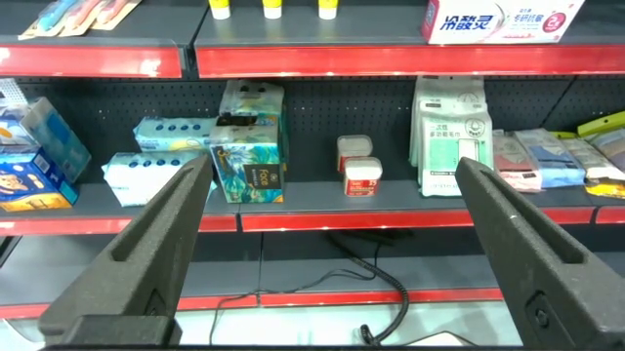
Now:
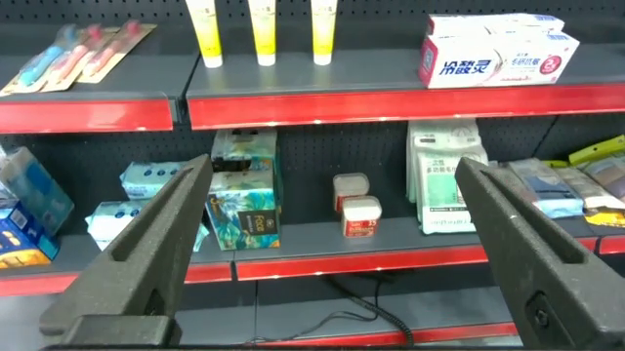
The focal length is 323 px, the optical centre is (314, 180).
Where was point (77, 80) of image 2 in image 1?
[92, 27]
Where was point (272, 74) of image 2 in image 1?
[279, 26]
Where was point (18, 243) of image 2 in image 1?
[41, 186]
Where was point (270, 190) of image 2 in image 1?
[274, 145]
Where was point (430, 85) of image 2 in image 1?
[430, 40]
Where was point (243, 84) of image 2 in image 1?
[249, 35]
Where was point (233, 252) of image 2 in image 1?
[239, 204]
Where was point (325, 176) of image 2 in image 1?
[331, 139]
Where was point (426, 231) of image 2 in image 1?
[425, 194]
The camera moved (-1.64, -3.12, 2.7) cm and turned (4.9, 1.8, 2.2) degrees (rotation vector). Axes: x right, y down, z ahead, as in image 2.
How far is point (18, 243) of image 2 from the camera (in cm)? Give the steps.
In image 1: (41, 186)
Lens distortion: small
With the camera's turn undone = (41, 186) rotated by (-4.9, -1.8, -2.2) degrees = (22, 225)
Parallax in y = 225 - 243 = -18 px
Pixels from centre = 225 - 180 = 45 px
Depth = (focal length × move down - pixels from centre × move ahead) / parallax = (323 × (-3.12) - 45 × 2.7) / (-18) = (-1007.76 - 121.5) / (-18) = -1129.26 / (-18) = 62.7 cm
